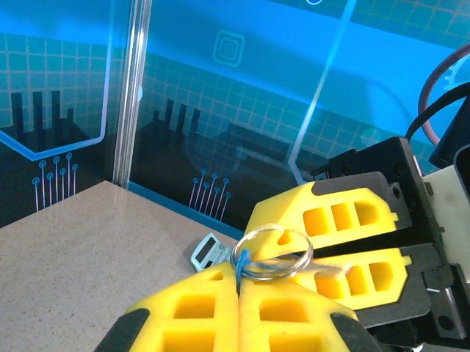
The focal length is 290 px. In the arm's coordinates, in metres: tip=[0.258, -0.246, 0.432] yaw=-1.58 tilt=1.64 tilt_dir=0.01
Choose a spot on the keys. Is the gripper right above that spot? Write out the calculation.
Keys: pixel (241, 259)
Spot straight below the gripper: below the image
Gap right in the image ≈ -0.001 m
Gap up in the image ≈ 0.000 m
Image right, in the arm's axes = (cos(yaw), sin(yaw)) = (cos(-1.58), sin(-1.58)) = (-0.009, -1.000)
Image up, in the arm's axes = (-sin(yaw), cos(yaw)) = (1.000, -0.009)
Move = gap right · image right + gap up · image up = -0.001 · (-0.009, -1.000) + 0.000 · (1.000, -0.009) = (0.000, 0.001) m
Target = tip + move = (0.258, -0.246) + (0.000, 0.001) = (0.258, -0.245) m
Distance to move = √(0.000² + 0.001²) = 0.001 m
Lined up (within 0.02 m)? 0.001 < 0.02, so yes
